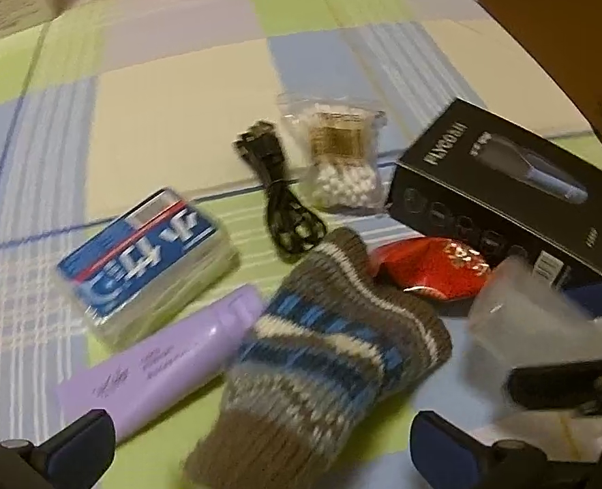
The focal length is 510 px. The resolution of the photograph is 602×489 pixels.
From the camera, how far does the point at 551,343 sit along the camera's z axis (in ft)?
0.562

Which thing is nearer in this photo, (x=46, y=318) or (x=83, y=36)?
(x=46, y=318)

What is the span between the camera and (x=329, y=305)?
0.206 m

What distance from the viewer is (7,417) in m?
0.216

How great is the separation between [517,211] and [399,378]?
0.363 feet

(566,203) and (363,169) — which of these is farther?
(363,169)

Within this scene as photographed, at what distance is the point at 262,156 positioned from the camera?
0.296 m

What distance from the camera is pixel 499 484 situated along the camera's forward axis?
0.254 ft

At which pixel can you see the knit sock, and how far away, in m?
(324, 365), 0.162 m

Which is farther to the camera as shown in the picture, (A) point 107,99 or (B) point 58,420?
(A) point 107,99

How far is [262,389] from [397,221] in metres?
0.166

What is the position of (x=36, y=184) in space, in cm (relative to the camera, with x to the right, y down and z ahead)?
(-18.1, -4.5, 31.6)

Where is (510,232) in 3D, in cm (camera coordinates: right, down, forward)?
(10.6, -0.8, 24.3)

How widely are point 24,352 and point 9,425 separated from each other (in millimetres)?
43

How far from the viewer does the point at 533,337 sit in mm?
175

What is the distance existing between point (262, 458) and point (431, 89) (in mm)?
321

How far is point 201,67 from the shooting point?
393 mm

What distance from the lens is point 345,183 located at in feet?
0.938
